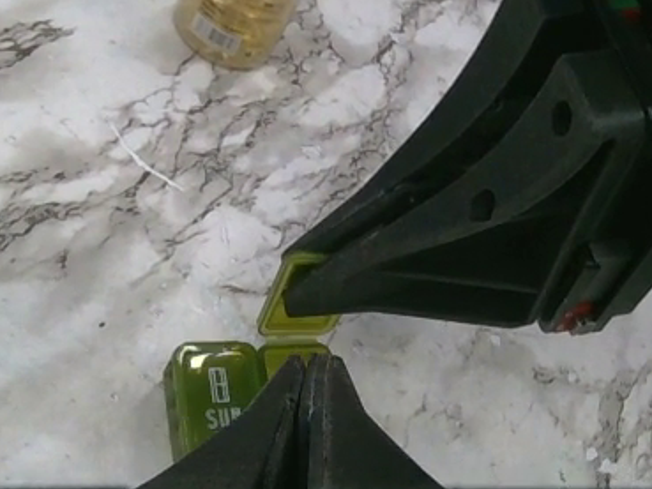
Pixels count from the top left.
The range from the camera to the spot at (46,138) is 26.8cm.
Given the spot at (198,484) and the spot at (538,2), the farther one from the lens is the spot at (538,2).
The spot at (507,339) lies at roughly 32.3cm from the camera.
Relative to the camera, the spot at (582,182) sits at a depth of 16.0cm.
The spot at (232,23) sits 31.2cm from the camera.
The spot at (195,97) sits 31.4cm from the camera.
